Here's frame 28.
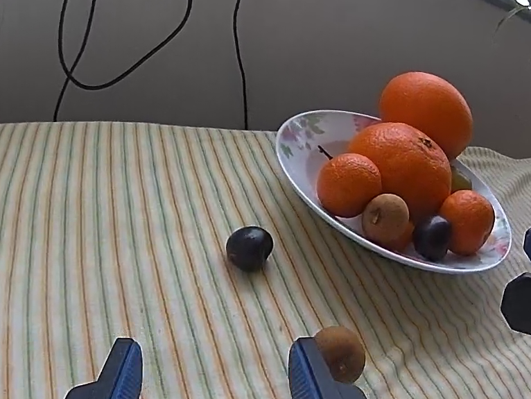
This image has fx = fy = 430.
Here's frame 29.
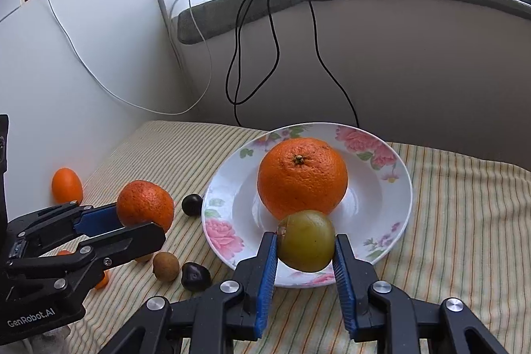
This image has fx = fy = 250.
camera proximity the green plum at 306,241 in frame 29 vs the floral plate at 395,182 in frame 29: the green plum
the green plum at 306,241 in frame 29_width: 2.7cm
